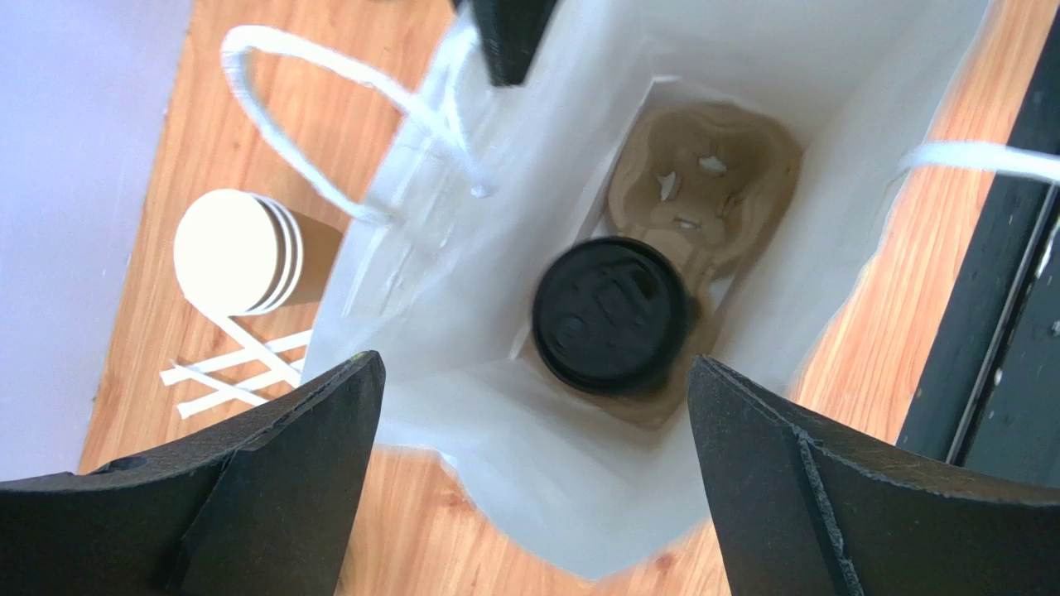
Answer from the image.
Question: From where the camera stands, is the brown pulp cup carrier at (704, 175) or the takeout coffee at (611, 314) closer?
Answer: takeout coffee

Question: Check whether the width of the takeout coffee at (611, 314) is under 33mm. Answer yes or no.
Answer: no

